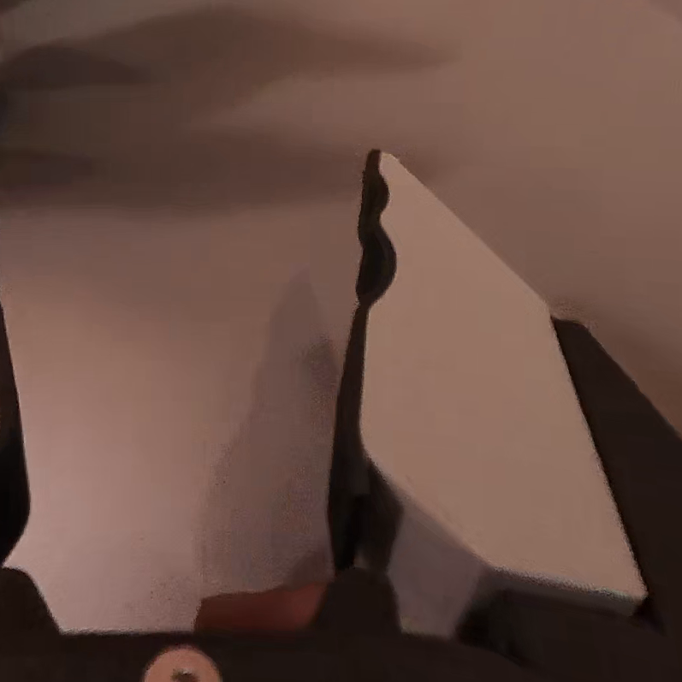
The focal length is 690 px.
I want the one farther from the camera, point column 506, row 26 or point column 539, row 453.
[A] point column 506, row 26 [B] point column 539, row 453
[A]
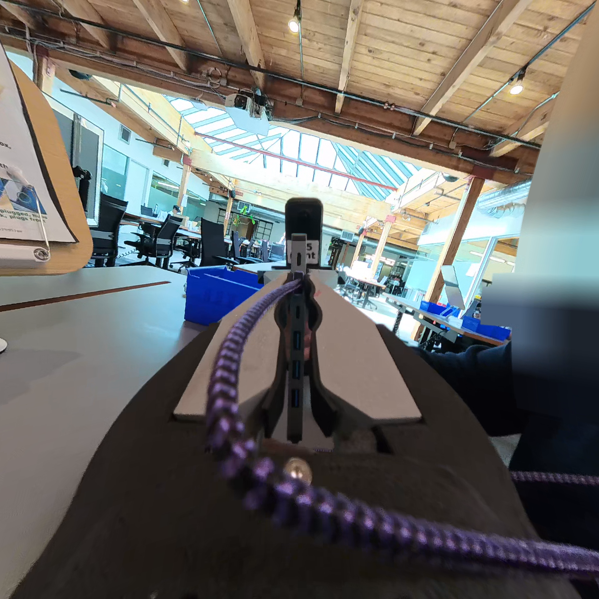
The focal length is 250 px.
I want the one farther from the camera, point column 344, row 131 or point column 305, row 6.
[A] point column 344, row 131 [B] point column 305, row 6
[A]
